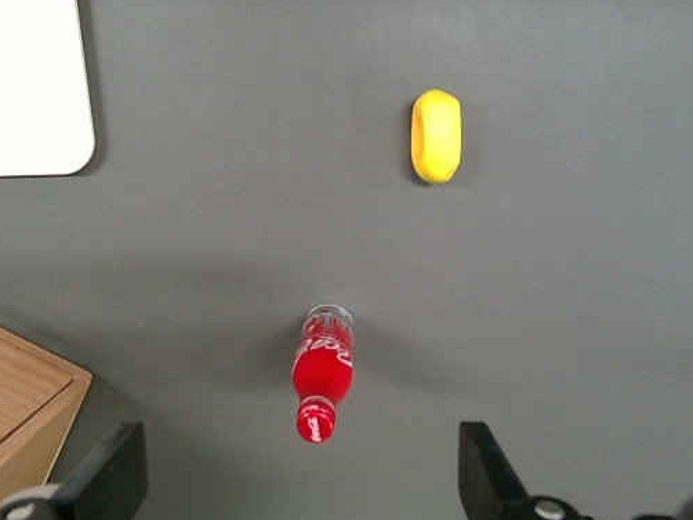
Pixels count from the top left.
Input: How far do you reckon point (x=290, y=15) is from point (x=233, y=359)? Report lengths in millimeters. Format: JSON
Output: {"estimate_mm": 351}
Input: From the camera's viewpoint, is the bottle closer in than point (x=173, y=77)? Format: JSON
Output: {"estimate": true}
